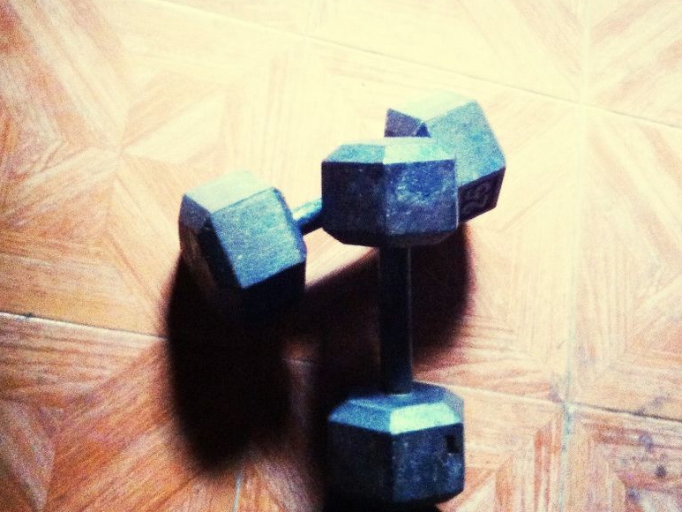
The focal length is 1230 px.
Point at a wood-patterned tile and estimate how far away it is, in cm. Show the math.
Location: (467, 273)
Edges: (314, 42), (558, 395)
Apparent size = √((558 − 314)² + (395 − 42)²) = 429 px
Physical size ≈ 38.5 cm
Depth = focal length × physical size / apparent size = 1230 × 38.5 / 429 = 110.4 cm
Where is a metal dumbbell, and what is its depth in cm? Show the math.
Location: (399, 222)
Edges: (389, 502), (430, 95)
Apparent size = √((430 − 389)² + (502 − 95)²) = 409 px
Physical size ≈ 32.2 cm
Depth = focal length × physical size / apparent size = 1230 × 32.2 / 409 = 96.8 cm
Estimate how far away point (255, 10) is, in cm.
111.3
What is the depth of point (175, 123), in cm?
108.0
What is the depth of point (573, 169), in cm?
114.7
